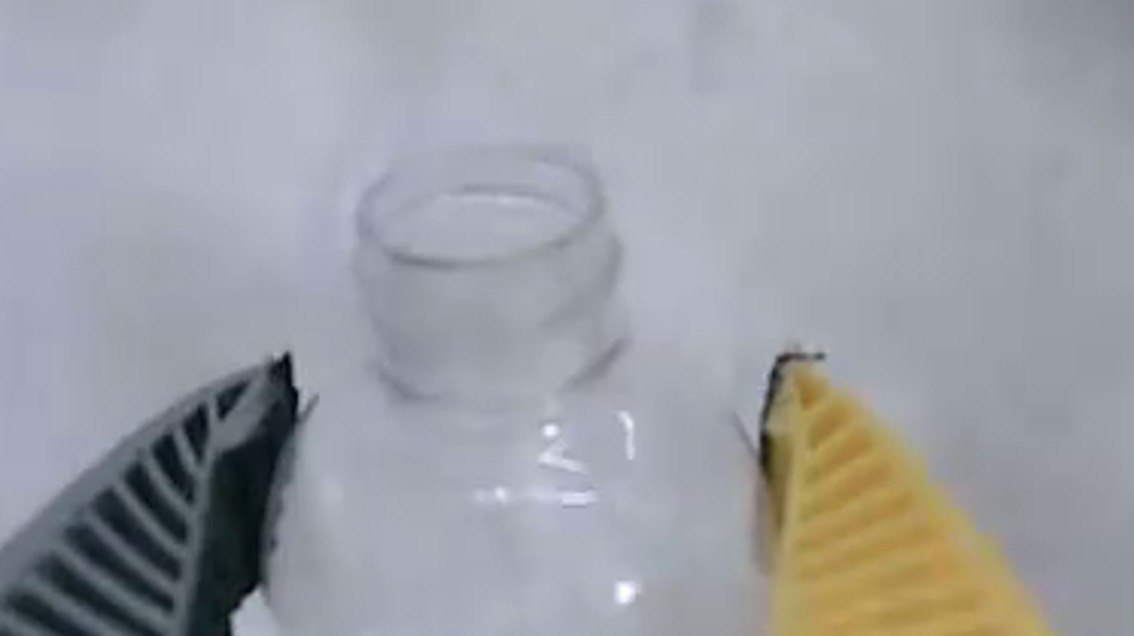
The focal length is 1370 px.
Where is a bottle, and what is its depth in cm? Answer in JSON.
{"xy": [518, 585], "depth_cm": 11.2}
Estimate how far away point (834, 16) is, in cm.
15.7
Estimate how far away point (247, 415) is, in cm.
11.5
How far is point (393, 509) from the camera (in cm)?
11.4
